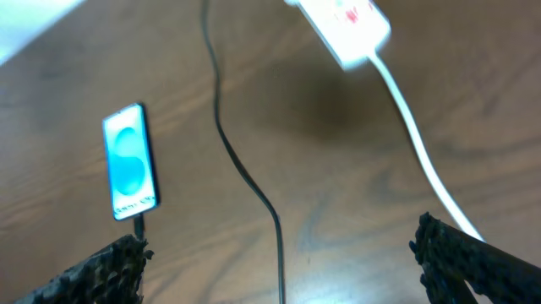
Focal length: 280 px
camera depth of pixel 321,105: 31.9 cm
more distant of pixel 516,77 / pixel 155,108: pixel 155,108
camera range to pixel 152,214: 36.0 cm
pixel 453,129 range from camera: 27.0 cm
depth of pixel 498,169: 25.2 cm
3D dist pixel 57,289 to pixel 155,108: 36.5 cm
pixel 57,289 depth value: 6.4 cm
